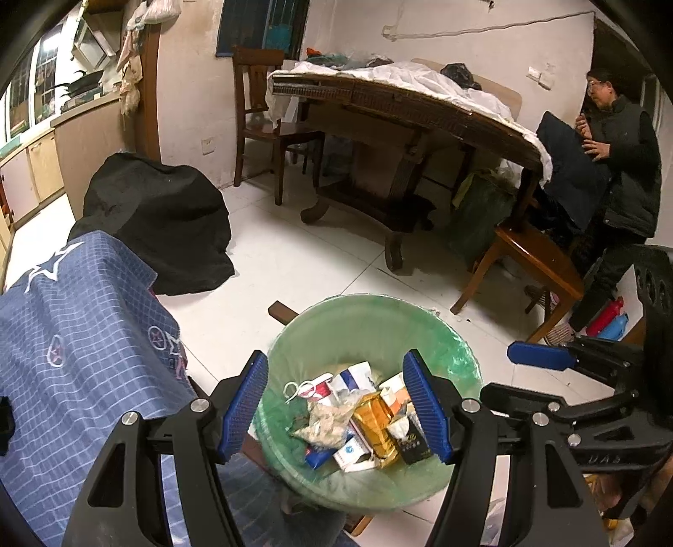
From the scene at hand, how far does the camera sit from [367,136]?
28.30 inches

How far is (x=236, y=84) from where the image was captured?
1073 millimetres

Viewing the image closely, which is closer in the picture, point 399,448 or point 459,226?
point 399,448

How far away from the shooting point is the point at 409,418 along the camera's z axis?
0.874 ft

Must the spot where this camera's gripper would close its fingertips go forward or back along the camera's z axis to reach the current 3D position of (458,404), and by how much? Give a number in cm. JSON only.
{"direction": "back", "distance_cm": 5.7}

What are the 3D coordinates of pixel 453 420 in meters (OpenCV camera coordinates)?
(0.038, 0.042, 0.069)

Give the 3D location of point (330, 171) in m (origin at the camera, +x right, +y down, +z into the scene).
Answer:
(-0.036, -0.778, 1.599)

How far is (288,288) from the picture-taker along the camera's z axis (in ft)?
3.179

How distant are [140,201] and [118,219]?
112mm

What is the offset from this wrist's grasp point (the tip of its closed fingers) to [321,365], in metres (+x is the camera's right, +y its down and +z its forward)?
(-0.020, 0.074, 0.220)

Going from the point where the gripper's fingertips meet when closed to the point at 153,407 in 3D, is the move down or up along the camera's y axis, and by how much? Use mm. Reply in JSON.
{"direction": "down", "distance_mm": 63}

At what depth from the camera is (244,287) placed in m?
0.940

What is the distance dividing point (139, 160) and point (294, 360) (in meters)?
1.336

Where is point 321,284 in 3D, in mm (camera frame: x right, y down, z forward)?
(-56, -15, 1008)

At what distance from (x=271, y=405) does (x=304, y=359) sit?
98mm

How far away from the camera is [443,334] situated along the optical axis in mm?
295

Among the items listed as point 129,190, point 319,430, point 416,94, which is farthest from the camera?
point 129,190

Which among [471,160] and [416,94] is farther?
[471,160]

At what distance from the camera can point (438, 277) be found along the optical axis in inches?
44.81

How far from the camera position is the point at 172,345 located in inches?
14.24

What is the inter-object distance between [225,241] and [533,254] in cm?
123.0

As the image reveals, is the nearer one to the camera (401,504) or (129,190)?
(401,504)

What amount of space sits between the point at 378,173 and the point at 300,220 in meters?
0.468

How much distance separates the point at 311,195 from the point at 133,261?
127.0 cm

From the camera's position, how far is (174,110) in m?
0.897

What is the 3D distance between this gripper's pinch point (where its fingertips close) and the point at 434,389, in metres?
0.058

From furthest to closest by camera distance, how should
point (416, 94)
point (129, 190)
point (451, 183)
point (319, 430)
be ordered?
point (451, 183)
point (129, 190)
point (416, 94)
point (319, 430)
